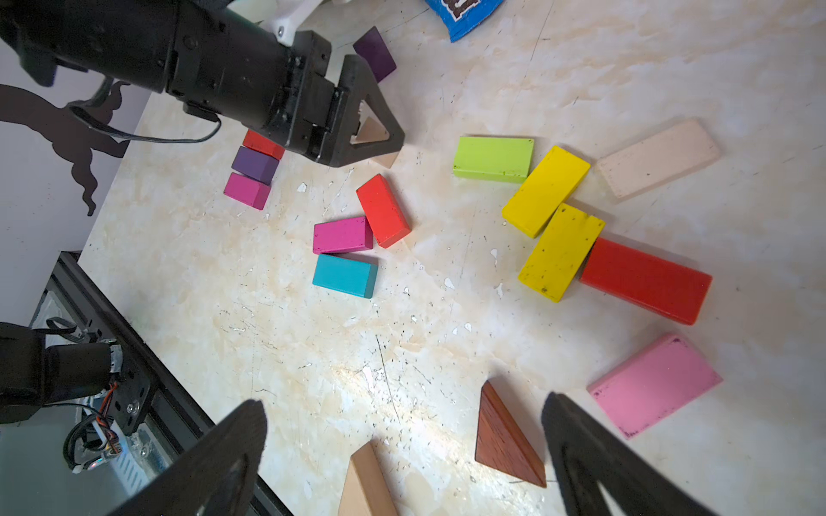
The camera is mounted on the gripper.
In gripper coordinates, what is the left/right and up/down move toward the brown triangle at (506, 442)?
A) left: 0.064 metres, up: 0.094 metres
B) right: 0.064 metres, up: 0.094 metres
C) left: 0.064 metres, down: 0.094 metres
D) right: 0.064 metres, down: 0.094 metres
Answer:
D
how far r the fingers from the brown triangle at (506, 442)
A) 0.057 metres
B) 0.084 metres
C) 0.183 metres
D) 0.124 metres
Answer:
D
